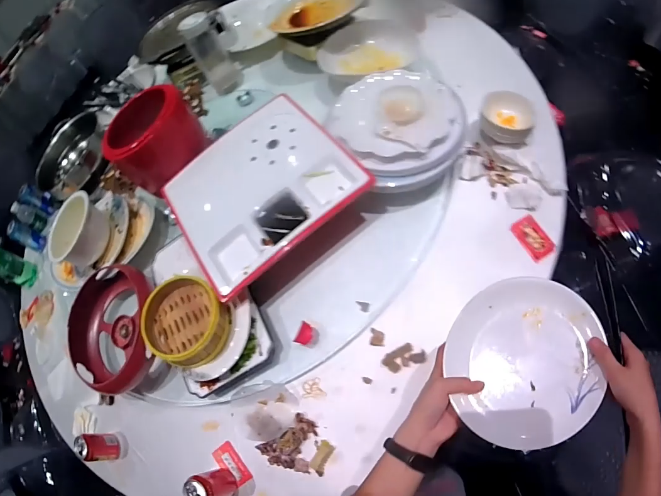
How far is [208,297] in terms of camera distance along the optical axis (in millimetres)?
712

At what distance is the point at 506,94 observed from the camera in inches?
29.59

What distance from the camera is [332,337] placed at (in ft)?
2.36

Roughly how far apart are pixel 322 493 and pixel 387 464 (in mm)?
333

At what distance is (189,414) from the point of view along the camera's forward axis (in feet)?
2.38

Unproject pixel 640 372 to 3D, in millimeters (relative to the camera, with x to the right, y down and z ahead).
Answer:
(346, 131, 313)

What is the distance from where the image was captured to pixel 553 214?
708 millimetres

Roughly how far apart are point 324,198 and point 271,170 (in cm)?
13.9

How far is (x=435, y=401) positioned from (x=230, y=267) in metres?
0.43

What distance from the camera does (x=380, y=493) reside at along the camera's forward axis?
0.38 m

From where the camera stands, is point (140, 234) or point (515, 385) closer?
point (515, 385)

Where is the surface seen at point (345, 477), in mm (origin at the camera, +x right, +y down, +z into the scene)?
(13, 427, 635)

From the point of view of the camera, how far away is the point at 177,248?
2.820ft

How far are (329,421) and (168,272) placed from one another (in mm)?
485

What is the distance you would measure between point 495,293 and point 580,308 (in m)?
0.11

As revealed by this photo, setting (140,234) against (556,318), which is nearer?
(556,318)

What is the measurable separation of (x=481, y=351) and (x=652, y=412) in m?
0.22

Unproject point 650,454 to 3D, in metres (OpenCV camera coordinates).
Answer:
(0.343, 0.217, 0.264)

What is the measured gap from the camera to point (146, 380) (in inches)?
30.23

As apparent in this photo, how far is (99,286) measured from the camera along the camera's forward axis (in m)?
0.86
